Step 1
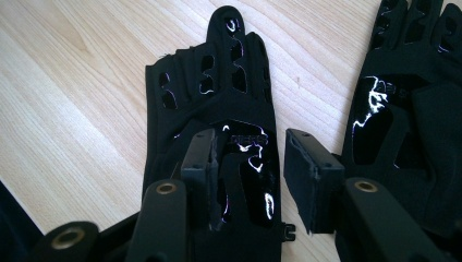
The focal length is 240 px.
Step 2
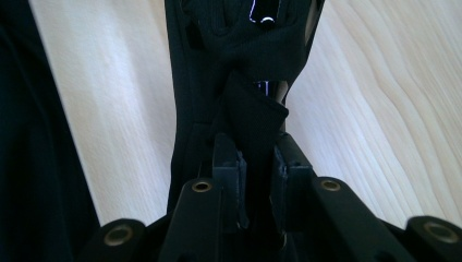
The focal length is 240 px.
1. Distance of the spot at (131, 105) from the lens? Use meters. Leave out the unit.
0.172
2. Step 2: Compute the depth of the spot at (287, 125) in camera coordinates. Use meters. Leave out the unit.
0.177
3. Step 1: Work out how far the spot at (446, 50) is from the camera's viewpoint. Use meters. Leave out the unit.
0.172
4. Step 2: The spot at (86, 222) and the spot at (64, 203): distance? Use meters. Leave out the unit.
0.024
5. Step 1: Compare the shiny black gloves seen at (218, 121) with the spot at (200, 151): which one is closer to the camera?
spot at (200, 151)
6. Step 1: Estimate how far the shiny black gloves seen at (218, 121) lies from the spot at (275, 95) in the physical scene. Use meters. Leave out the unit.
0.054
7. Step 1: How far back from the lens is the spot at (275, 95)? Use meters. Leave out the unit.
0.189
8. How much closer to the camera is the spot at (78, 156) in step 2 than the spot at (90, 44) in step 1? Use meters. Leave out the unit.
0.039
